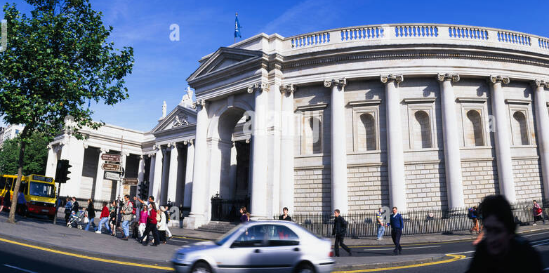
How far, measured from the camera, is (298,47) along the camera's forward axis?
27.2 m

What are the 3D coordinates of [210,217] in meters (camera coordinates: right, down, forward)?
(-4.87, 6.25, 27.34)

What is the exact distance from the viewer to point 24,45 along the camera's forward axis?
56.6 ft

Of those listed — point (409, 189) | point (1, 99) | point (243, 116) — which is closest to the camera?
point (1, 99)

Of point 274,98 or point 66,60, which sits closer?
point 66,60

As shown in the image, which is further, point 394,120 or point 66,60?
point 394,120

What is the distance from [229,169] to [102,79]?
516 inches

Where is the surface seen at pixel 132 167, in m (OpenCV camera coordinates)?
(-23.95, 5.33, 61.31)

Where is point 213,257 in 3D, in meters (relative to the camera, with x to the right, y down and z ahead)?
(-1.28, 2.55, 7.46)

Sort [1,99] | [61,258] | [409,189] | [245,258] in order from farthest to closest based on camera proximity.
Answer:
[409,189] → [1,99] → [61,258] → [245,258]

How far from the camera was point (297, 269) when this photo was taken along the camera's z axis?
24.7ft

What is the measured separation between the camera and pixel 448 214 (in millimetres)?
22085

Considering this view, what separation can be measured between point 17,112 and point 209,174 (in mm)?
14064

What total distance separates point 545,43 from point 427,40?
9837 millimetres

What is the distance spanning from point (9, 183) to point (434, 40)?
3164cm

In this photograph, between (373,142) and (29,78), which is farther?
(373,142)

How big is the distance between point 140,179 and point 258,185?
37114 mm

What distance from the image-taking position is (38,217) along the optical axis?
26.0m

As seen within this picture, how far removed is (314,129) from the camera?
87.2ft

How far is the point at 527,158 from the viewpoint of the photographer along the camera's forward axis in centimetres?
2451

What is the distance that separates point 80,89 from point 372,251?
1569 centimetres

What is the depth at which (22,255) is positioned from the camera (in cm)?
949

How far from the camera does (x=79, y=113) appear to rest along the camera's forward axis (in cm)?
1818
